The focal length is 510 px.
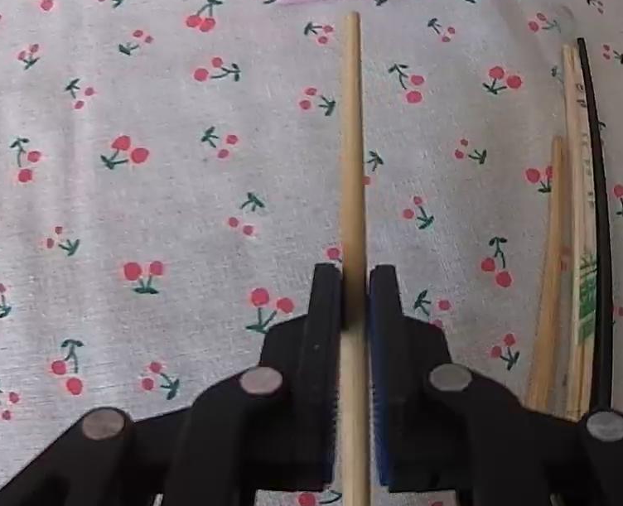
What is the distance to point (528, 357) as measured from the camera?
166mm

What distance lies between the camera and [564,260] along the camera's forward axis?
0.17 meters

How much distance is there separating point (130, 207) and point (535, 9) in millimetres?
197

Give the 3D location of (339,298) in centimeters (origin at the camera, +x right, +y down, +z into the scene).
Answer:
(0.6, 1.0, 10.6)

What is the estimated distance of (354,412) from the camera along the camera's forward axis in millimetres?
130

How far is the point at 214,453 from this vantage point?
68mm

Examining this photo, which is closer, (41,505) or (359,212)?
(41,505)

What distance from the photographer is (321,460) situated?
72 mm

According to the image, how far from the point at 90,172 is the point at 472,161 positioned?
0.14m

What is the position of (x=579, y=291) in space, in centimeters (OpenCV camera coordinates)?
(9.6, 1.8, 16.8)

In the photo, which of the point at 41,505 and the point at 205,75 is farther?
the point at 205,75

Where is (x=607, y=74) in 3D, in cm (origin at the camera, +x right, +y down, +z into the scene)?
(13.8, -7.8, 19.7)

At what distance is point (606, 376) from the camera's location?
0.16 meters

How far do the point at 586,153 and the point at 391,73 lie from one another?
8.7 cm

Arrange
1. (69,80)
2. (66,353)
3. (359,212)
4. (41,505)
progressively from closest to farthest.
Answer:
1. (41,505)
2. (359,212)
3. (66,353)
4. (69,80)

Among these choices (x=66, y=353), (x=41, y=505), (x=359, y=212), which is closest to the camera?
(x=41, y=505)

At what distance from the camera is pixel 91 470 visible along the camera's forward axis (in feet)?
0.21

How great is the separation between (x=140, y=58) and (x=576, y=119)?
0.587ft

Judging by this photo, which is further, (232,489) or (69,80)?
(69,80)

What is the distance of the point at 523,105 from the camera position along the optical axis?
0.19 metres

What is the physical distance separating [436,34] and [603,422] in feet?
0.57

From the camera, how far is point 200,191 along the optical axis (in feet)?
0.56

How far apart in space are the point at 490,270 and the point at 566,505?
0.12 metres
